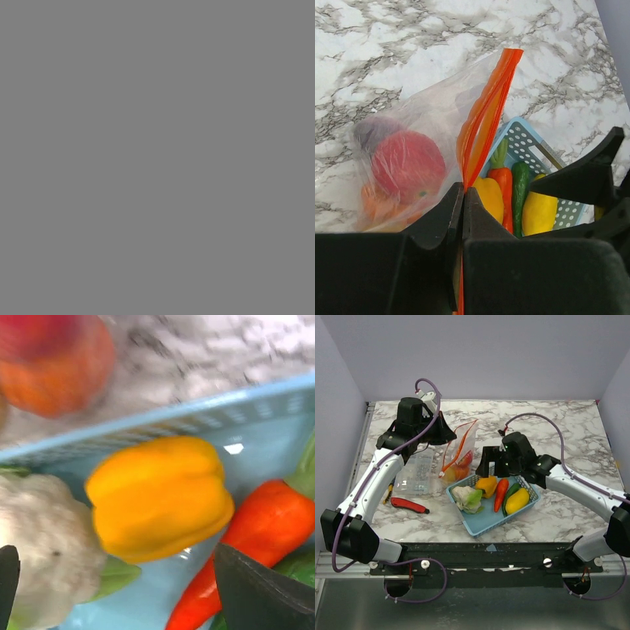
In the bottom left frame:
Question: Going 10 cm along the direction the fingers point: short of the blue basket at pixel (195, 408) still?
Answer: No.

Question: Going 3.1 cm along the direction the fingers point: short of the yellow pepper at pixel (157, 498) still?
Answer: Yes.

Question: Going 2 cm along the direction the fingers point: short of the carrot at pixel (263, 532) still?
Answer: Yes.

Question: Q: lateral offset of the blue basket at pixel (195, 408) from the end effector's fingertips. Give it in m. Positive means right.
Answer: 0.037

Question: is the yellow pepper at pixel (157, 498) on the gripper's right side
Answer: Yes.

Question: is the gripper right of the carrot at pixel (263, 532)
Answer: No.

